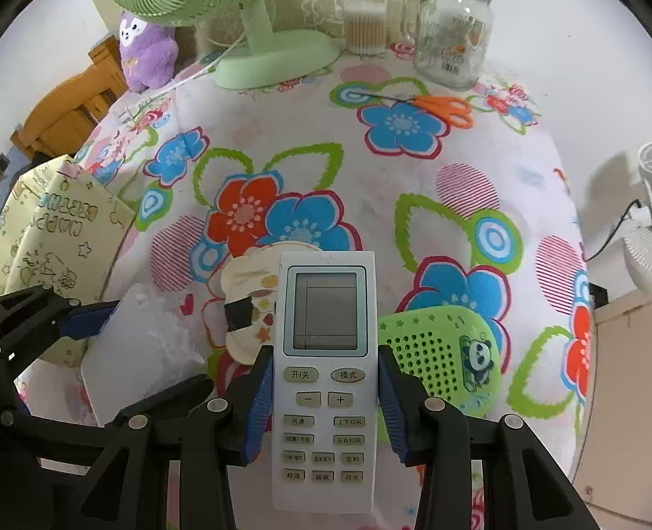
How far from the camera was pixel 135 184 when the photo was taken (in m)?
0.225

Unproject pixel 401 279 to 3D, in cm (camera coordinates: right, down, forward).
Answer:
(4.5, 0.8, 16.0)

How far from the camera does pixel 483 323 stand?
0.451 feet

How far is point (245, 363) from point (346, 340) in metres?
0.069

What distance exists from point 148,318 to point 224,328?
57 millimetres

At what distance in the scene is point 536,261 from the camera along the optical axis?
15.5 centimetres

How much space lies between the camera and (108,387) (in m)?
0.094

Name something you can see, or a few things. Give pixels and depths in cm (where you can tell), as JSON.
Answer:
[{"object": "wooden chair", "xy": [66, 110]}, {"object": "purple plush", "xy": [147, 52]}, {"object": "table", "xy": [526, 167], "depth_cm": 18.8}, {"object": "glass jar", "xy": [453, 39]}, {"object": "green fan", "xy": [279, 52], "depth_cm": 26.4}]

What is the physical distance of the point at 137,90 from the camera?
341mm

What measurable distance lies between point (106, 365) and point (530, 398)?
0.246 meters

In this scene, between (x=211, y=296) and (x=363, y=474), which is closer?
(x=363, y=474)

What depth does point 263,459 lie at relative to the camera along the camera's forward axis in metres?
0.125

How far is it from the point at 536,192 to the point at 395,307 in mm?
169

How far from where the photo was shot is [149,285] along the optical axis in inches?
6.96

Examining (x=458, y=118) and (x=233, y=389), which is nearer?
(x=233, y=389)

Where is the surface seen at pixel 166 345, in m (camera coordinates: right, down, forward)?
(-0.071, 0.035, 0.103)

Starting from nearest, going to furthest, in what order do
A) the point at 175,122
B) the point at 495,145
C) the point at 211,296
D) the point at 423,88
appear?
1. the point at 211,296
2. the point at 495,145
3. the point at 423,88
4. the point at 175,122

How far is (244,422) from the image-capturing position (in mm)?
68
